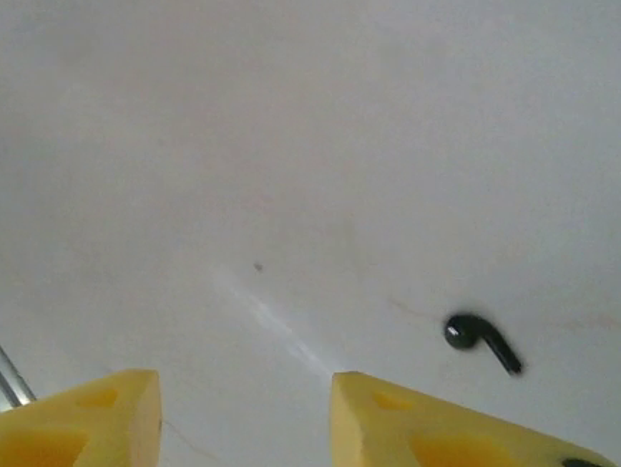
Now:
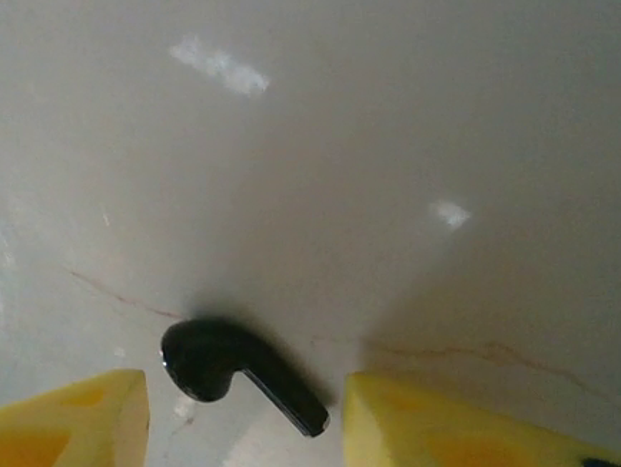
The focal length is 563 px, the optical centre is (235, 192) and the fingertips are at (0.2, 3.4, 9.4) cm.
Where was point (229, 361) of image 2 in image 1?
[478, 329]
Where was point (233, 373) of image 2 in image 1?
[480, 337]
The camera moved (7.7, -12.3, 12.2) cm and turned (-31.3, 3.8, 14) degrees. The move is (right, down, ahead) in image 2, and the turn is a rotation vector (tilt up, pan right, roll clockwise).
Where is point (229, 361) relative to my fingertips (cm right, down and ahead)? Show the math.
Match in image 1: (478, 329)
Lens distortion: small
Without the rotation = (478, 329) rotated by (31.3, -3.8, -14) degrees = (432, -45)
Shift in y = -45 - 361 = -406 px
Pixels from centre = -45 - 192 = -237 px
Depth = (focal length · move down - pixels from centre · move ahead) / shift = (563 · (-12.3) - (-237) · 12.2) / (-406) = (-6924.9 - (-2891.4)) / (-406) = -4033.5 / (-406) = 9.9 cm
Right of the camera = (x - centre x) · depth / focal length = (229 - 235) · 9.9 / 563 = -0.1 cm
Down from the camera = (y - centre y) · depth / focal length = (361 - 192) · 9.9 / 563 = 3.0 cm
Offset = (right, down, depth) - fingertips = (-0.1, 3.0, 9.9) - (0.2, 3.4, 9.4) = (-0.3, -0.4, 0.5) cm
Between the fingers? maybe
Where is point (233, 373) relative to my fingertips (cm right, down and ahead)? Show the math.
Match in image 1: (480, 337)
Lens distortion: small
Without the rotation = (480, 337) rotated by (31.3, -3.8, -14) degrees = (434, -37)
Shift in y = -37 - 373 = -410 px
Pixels from centre = -37 - 192 = -229 px
Depth = (focal length · move down - pixels from centre · move ahead) / shift = (563 · (-12.3) - (-229) · 12.2) / (-410) = (-6924.9 - (-2793.8)) / (-410) = -4131.1 / (-410) = 10.1 cm
Right of the camera = (x - centre x) · depth / focal length = (233 - 235) · 10.1 / 563 = 0.0 cm
Down from the camera = (y - centre y) · depth / focal length = (373 - 192) · 10.1 / 563 = 3.2 cm
Offset = (right, down, depth) - fingertips = (0.0, 3.2, 10.1) - (0.2, 3.4, 9.4) = (-0.2, -0.2, 0.7) cm
Between the fingers? maybe
